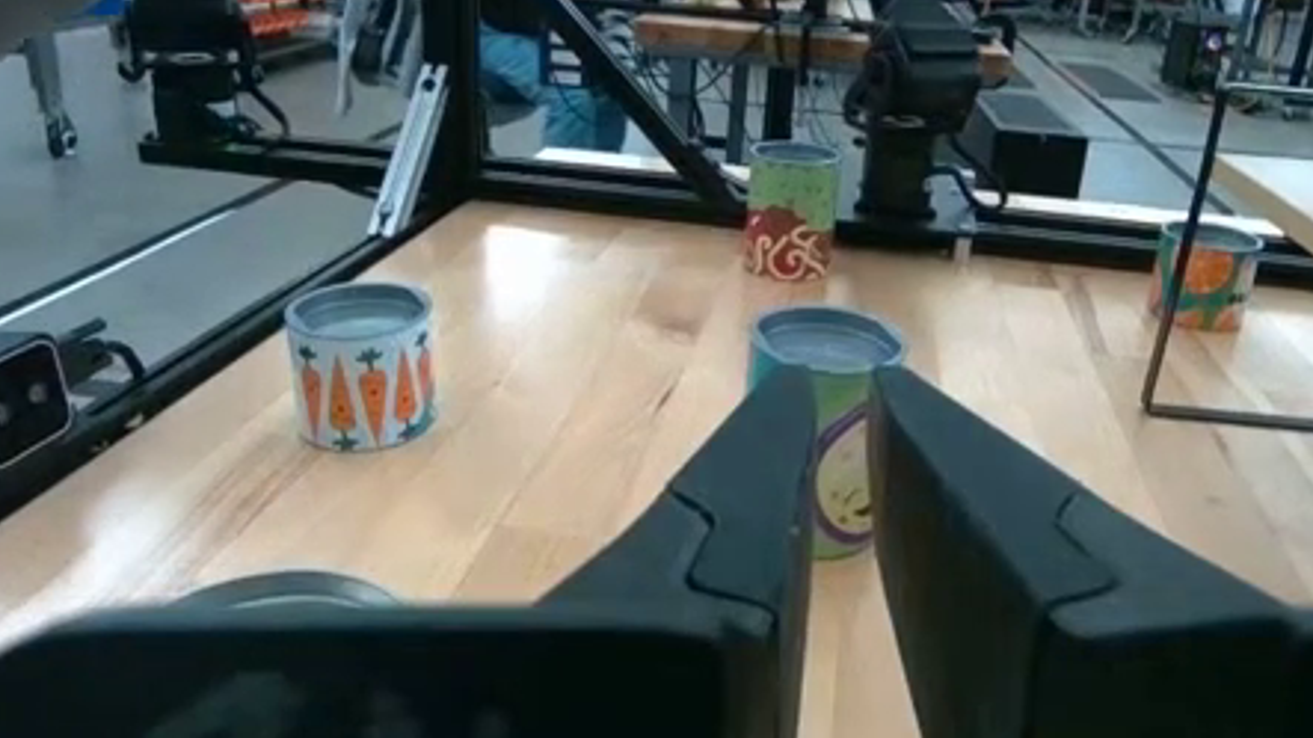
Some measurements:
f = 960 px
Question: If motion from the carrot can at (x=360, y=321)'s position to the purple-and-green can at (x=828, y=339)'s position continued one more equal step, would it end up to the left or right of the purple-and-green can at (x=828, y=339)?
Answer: Right

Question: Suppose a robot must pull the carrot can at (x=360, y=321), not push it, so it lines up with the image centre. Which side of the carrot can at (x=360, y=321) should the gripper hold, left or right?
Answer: Right

